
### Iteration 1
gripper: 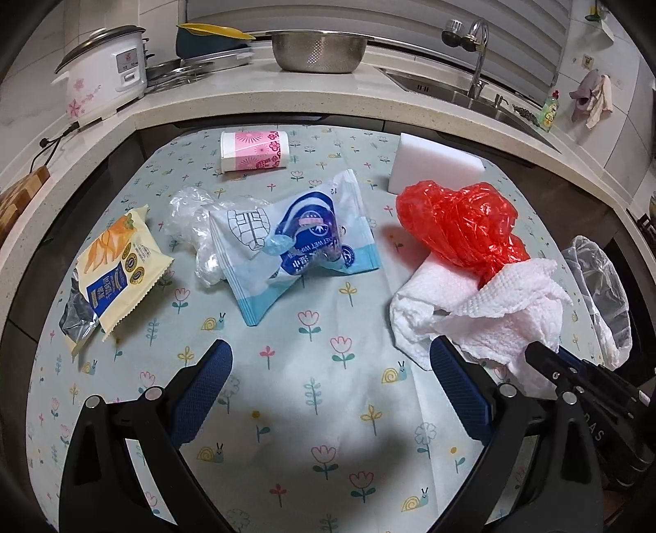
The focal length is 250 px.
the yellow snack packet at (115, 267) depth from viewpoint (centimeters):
16.1
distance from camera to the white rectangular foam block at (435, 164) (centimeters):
24.0
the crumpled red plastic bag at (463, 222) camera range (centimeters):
17.0

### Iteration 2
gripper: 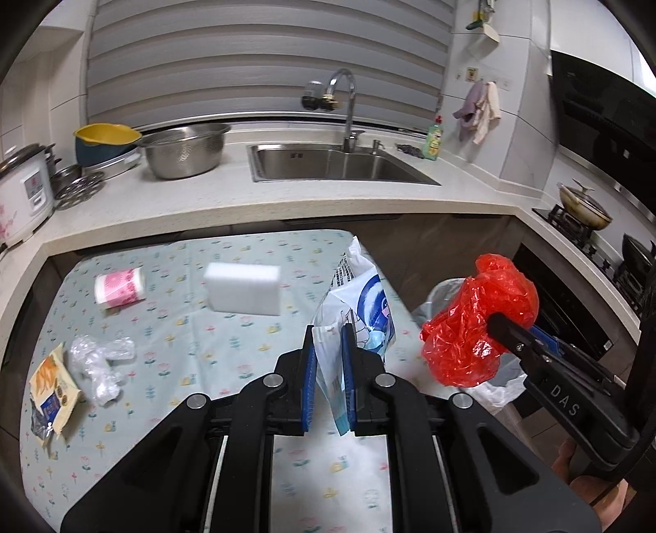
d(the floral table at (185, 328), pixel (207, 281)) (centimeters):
8.2

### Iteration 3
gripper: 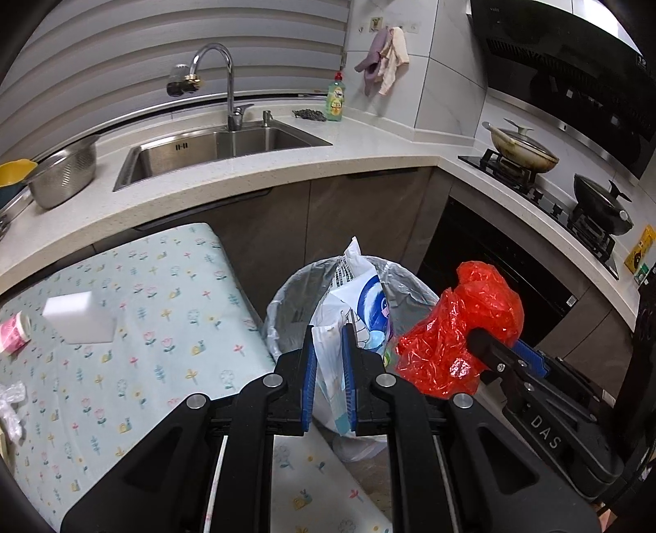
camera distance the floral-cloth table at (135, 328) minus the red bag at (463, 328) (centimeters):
10.2
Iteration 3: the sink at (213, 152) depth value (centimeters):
78.4
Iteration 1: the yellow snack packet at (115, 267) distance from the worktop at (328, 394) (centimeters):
20.3
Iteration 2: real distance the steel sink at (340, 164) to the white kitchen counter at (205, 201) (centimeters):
64.0
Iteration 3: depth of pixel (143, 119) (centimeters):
62.9
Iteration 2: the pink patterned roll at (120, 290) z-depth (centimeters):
28.8
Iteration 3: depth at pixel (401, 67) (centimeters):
71.4
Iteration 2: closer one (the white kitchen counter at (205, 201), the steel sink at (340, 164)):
white kitchen counter
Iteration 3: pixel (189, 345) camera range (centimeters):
24.9
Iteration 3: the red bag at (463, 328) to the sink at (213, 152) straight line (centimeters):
93.4
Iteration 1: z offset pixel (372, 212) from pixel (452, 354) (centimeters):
16.9
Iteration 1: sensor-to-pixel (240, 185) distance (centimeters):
28.0
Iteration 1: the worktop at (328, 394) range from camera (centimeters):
15.0
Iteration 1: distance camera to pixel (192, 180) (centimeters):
28.8
